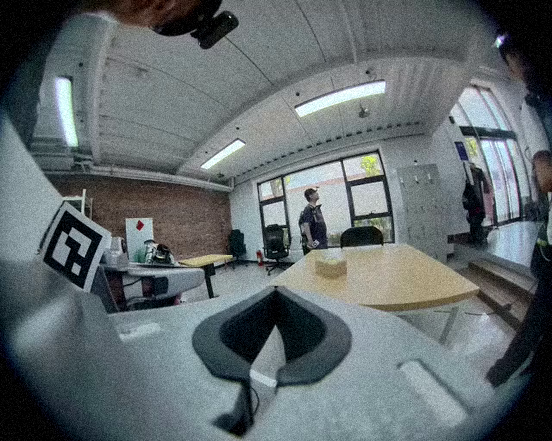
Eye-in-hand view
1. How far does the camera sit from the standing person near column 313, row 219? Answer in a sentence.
The standing person near column 313, row 219 has a depth from the camera of 1.72 metres.
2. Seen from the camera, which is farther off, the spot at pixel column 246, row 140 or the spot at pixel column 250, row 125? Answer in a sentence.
Comparing how far the spot at pixel column 246, row 140 and the spot at pixel column 250, row 125 are from the camera, the farther is the spot at pixel column 246, row 140.
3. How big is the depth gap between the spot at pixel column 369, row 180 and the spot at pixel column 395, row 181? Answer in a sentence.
The distance from the camera to the spot at pixel column 369, row 180 exceeds that to the spot at pixel column 395, row 181 by 0.64 metres.
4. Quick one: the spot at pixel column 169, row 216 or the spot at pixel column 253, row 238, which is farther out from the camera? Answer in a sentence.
Between the spot at pixel column 253, row 238 and the spot at pixel column 169, row 216, the object deeper in the scene is the spot at pixel column 253, row 238.
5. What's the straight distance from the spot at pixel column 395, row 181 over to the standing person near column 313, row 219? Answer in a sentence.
Between the spot at pixel column 395, row 181 and the standing person near column 313, row 219, the distance is 1.62 metres.
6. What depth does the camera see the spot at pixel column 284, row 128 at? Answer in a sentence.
By my estimate, the spot at pixel column 284, row 128 is 1.94 metres from the camera.
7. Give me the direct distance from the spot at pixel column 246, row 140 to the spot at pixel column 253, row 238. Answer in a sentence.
distance from the spot at pixel column 246, row 140 to the spot at pixel column 253, row 238 is roughly 2.43 metres
